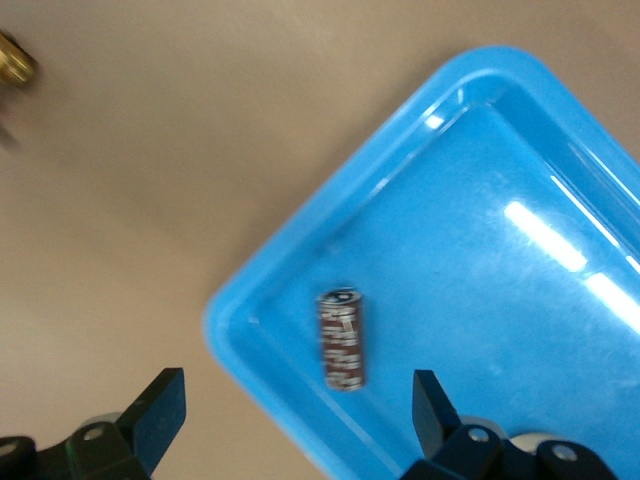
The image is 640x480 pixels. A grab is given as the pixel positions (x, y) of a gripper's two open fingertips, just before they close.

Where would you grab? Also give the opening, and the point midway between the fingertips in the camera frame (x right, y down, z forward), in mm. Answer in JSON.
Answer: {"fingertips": [[312, 332], [381, 333]], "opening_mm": 48, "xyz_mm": [16, 61, 267]}

